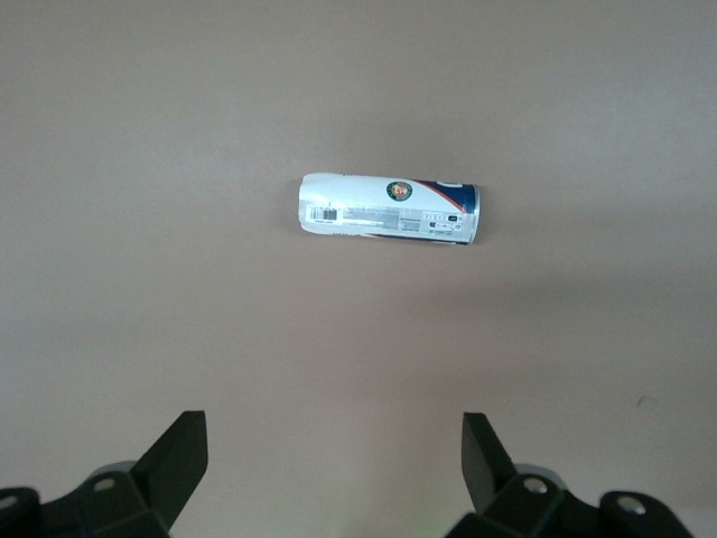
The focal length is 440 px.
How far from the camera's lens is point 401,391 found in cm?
62.3

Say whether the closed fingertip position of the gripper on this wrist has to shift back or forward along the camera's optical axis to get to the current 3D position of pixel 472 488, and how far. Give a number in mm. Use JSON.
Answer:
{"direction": "back", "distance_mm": 29}

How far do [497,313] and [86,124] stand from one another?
1.989 ft

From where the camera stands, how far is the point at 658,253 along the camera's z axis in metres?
0.570

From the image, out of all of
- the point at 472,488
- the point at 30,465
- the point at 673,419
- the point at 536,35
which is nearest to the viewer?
the point at 472,488

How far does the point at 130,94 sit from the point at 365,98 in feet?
1.006

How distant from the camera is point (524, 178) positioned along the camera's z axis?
0.560m

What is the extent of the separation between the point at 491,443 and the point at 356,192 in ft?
1.335

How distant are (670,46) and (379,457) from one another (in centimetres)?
66.2

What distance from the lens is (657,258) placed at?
0.571m

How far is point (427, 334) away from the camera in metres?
0.605

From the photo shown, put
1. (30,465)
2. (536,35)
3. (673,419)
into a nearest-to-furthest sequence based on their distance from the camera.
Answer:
1. (536,35)
2. (673,419)
3. (30,465)

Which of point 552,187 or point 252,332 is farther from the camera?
point 252,332

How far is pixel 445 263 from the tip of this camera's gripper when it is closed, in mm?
445

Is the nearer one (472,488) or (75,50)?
(472,488)

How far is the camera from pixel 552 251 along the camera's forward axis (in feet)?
1.889

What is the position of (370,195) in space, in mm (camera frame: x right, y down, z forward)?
(9, -90, 504)

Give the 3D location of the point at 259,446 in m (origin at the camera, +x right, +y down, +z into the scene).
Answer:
(-0.154, 0.260, 0.650)

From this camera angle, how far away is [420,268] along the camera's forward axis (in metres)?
0.588

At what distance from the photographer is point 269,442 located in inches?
25.49

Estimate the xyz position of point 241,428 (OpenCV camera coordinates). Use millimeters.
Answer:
(-180, 231, 645)

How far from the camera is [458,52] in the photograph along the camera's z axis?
53.4 cm

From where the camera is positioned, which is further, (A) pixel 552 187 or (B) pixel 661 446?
(B) pixel 661 446

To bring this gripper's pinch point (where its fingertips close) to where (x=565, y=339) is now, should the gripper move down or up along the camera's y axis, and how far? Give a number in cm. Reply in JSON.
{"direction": "down", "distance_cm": 2.8}

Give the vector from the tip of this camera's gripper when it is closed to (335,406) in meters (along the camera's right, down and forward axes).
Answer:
(-0.028, 0.130, 0.467)

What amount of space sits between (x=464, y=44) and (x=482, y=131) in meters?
0.107

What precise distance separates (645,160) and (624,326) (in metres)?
0.221
